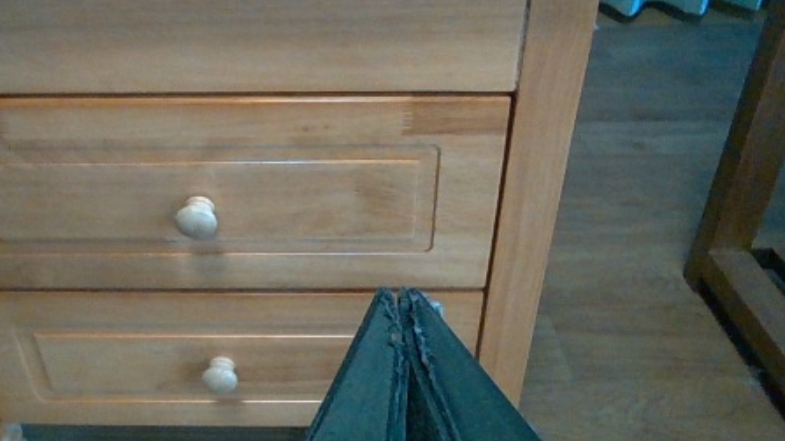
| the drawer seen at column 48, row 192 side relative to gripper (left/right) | Left |
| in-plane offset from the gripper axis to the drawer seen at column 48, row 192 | Left by 17.9 cm, then down by 16.8 cm |
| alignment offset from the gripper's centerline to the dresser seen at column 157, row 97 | Left by 10.4 cm, then down by 10.4 cm |
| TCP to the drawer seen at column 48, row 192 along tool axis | 28.2 cm |
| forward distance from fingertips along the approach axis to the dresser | 28.3 cm |
